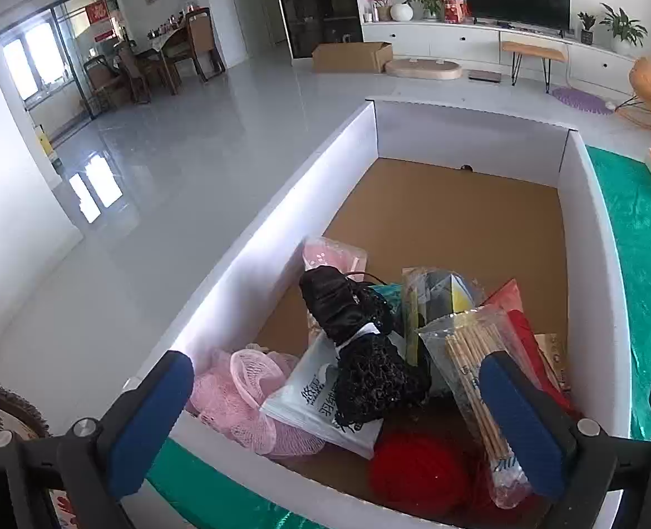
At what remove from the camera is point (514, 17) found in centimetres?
181.3

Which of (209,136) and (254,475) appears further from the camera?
(209,136)

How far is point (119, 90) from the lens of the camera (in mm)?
3265

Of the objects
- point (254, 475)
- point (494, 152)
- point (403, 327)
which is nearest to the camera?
point (254, 475)

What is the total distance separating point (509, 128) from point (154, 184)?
1.920m

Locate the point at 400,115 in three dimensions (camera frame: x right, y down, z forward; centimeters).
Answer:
(10.4, -20.7, 43.9)

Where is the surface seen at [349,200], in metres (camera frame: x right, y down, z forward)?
(0.031, -0.082, 0.436)

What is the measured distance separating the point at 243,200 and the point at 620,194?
1432 mm

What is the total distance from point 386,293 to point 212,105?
278.7 cm

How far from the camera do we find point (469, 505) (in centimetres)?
18.2

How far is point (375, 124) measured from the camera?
0.466 metres

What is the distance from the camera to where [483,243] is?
353mm

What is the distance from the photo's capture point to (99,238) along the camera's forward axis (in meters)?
1.577

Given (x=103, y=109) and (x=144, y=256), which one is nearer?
(x=144, y=256)

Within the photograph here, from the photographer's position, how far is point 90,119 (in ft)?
11.314

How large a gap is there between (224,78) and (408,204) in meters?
3.492

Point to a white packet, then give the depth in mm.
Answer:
(312,402), 239 mm

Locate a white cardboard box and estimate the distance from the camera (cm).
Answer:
(593, 230), 25.1 cm

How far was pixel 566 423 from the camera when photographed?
0.060 metres
